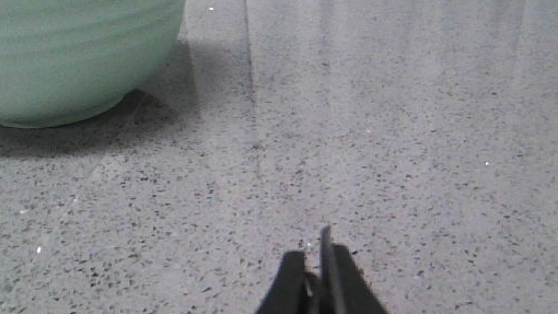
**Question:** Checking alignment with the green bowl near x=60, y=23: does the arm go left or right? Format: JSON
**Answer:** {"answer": "left"}

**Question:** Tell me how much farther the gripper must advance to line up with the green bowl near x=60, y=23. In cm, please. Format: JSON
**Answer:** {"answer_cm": 16.5}

